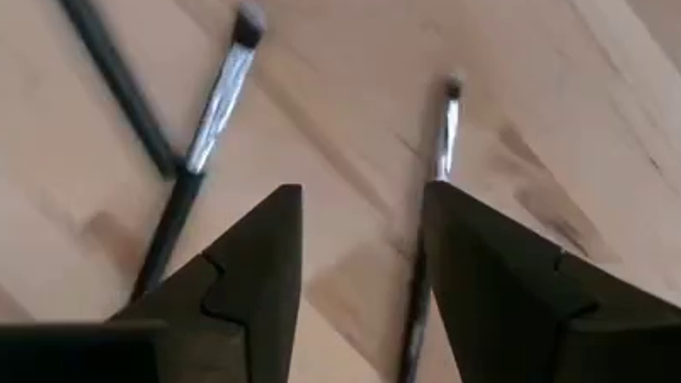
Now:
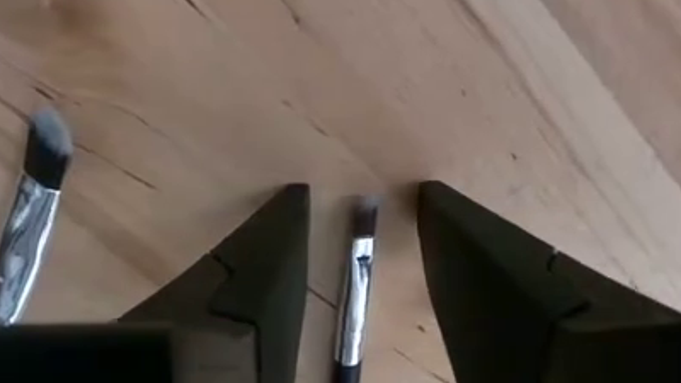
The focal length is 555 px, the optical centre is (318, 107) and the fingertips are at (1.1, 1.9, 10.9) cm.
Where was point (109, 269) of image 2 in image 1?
[274, 121]
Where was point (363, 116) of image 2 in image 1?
[454, 19]
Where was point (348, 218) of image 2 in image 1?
[443, 88]
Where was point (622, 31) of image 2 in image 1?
out of view
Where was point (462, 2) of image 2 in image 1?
out of view
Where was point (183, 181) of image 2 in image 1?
[329, 61]
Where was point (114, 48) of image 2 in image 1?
out of view
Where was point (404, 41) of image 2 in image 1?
out of view
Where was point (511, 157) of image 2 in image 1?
[559, 54]
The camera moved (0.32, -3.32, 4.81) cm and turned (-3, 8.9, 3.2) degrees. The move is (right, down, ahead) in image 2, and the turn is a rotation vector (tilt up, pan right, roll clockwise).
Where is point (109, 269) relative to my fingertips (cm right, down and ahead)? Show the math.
Same point in image 1: (274, 121)
Lens distortion: small
Without the rotation = (274, 121) rotated by (3, -8.9, -3.2) degrees = (186, 97)
Shift in y = 97 − 269 = -172 px
Pixels from centre = 97 − 107 = -10 px
Depth = (focal length × move down − pixels from centre × move ahead) ÷ shift = (555 × (-3.32) − (-10) × 4.81) ÷ (-172) = (-1842.6 − (-48.1)) ÷ (-172) = -1794.5 ÷ (-172) = 10.4 cm
Right of the camera = (x − centre x) × depth ÷ focal length = (109 − 318) × 10.4 ÷ 555 = -3.9 cm
Down from the camera = (y − centre y) × depth ÷ focal length = (269 − 107) × 10.4 ÷ 555 = 3.0 cm
Offset = (right, down, depth) − fingertips = (-3.9, 3.0, 10.4) − (1.1, 1.9, 10.9) = (-5.0, 1.1, -0.5) cm
Would closing now pinch that exact spot? no
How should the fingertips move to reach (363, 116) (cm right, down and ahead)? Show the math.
Same point in image 1: (454, 19)
Lens distortion: small
Without the rotation = (454, 19) rotated by (3, -8.9, -3.2) degrees = (360, -14)
Shift in y = -14 − 116 = -130 px
Pixels from centre = -14 − 107 = -121 px
Depth = (focal length × move down − pixels from centre × move ahead) ÷ shift = (555 × (-3.32) − (-121) × 4.81) ÷ (-130) = (-1842.6 − (-582.01)) ÷ (-130) = -1260.59 ÷ (-130) = 9.7 cm
Right of the camera = (x − centre x) × depth ÷ focal length = (363 − 318) × 9.7 ÷ 555 = 0.8 cm
Down from the camera = (y − centre y) × depth ÷ focal length = (116 − 107) × 9.7 ÷ 555 = 0.2 cm
Offset = (right, down, depth) − fingertips = (0.8, 0.2, 9.7) − (1.1, 1.9, 10.9) = (-0.3, -1.7, -1.2) cm
Would closing now pinch that exact spot? no
